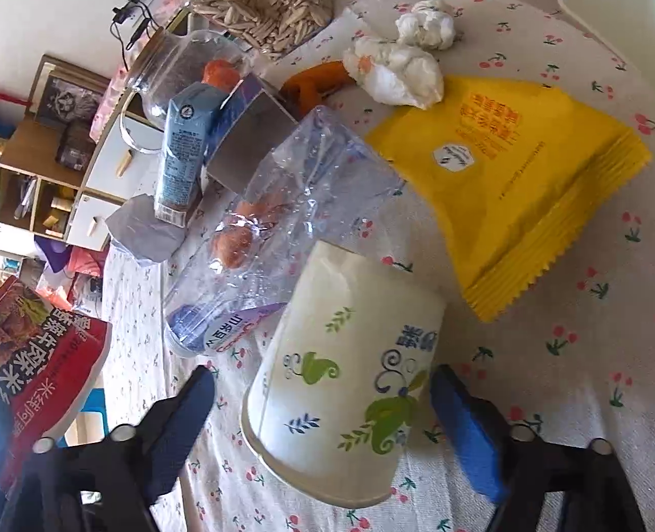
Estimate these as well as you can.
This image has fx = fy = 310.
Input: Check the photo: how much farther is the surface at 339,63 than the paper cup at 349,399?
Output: The additional distance from the camera to the surface at 339,63, beyond the paper cup at 349,399, is 10.0 cm.
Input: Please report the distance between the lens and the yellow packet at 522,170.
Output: The z-distance from the camera to the yellow packet at 522,170 is 8.1 cm.
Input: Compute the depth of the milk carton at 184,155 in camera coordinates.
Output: Along the camera's viewing axis, the milk carton at 184,155 is 21.1 cm out.
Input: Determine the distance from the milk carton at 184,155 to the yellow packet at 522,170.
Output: The real-world distance between the milk carton at 184,155 and the yellow packet at 522,170 is approximately 22.0 cm.
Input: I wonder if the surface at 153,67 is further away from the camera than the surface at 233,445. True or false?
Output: true
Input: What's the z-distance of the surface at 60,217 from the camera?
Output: The photo places the surface at 60,217 at a depth of 101.7 cm.
